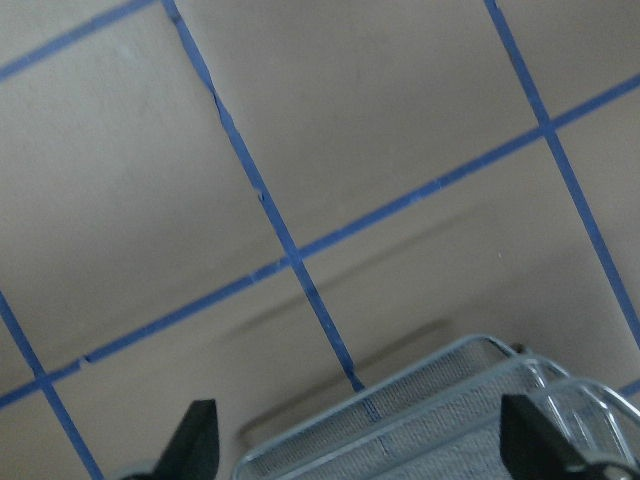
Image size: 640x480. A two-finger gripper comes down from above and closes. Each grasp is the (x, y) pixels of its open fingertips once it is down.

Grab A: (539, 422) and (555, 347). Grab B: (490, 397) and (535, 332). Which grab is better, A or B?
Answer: A

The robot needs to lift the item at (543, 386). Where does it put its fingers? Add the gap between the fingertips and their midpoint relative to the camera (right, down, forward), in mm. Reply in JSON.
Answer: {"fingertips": [[528, 405], [554, 365]], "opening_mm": 40, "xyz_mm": [184, 122, 388]}

